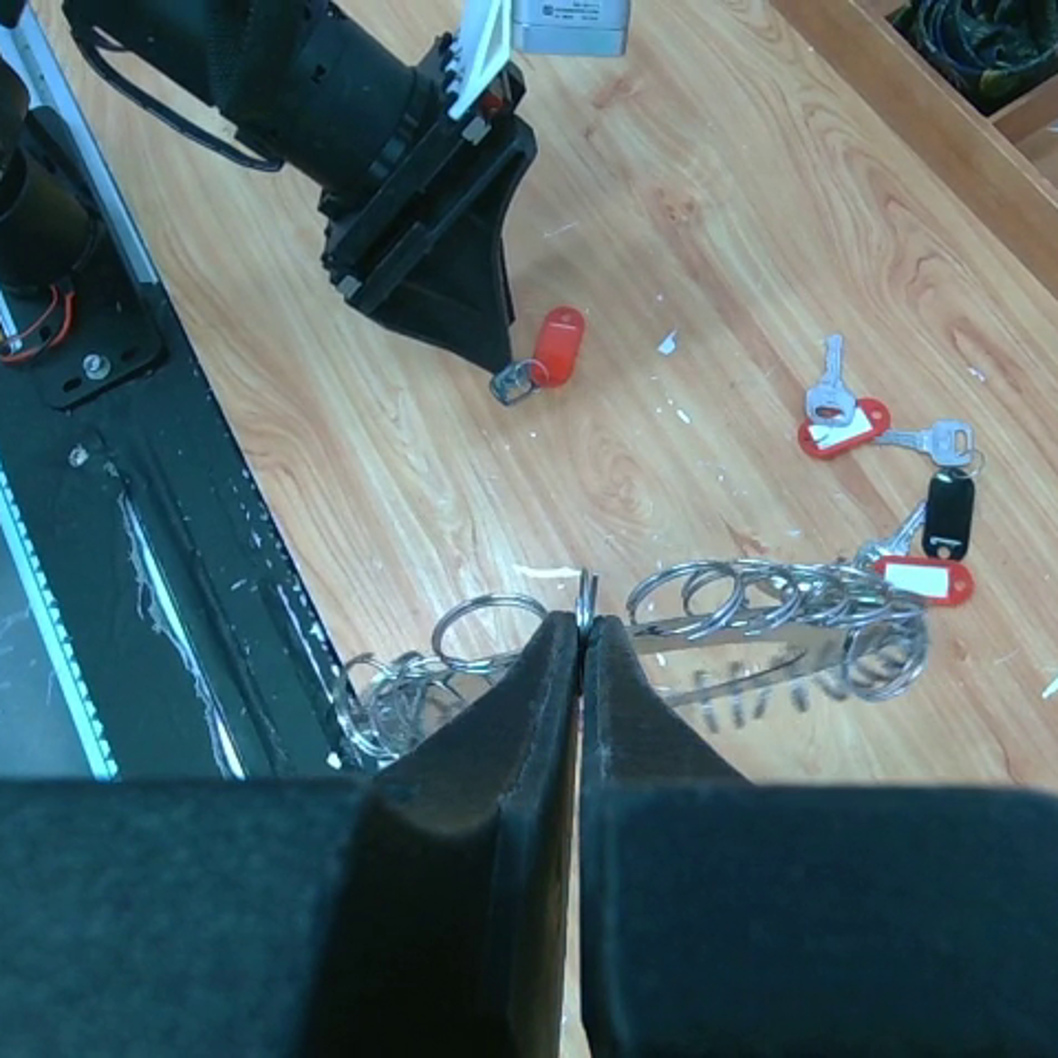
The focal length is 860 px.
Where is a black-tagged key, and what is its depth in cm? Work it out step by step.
Position in the image: (953, 490)
Opposite edges: (944, 556), (954, 470)
Apparent span = √((954 − 944)² + (556 − 470)²) = 87 px
Real span ≈ 4.3 cm
Distance from the camera = focal length × real span / apparent span = 860 × 4.3 / 87 = 42.5 cm
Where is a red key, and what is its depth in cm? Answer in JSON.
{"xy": [563, 336], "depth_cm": 45.8}
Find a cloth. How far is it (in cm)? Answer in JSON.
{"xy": [992, 45], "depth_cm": 42.1}
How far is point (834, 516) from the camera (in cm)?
42.6
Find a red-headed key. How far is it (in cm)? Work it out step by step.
Position in the image: (821, 441)
Opposite edges: (800, 448), (890, 410)
Apparent span = √((890 − 800)² + (448 − 410)²) = 98 px
Real span ≈ 5.0 cm
Distance from the camera = focal length × real span / apparent span = 860 × 5.0 / 98 = 43.9 cm
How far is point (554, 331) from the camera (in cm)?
45.9
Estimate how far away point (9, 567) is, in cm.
44.8
